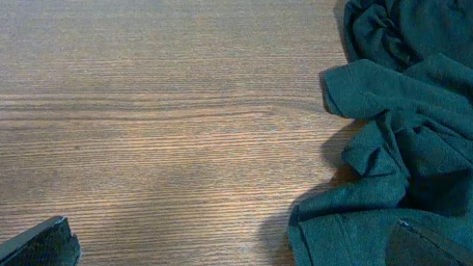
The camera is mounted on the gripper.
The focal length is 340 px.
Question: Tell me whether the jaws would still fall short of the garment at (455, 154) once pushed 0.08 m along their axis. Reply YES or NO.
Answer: YES

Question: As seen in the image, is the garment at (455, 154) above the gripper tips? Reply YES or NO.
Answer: YES

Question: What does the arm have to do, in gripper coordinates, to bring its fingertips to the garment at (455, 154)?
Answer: 0.148 m to the right / 0.046 m down / 0.118 m forward

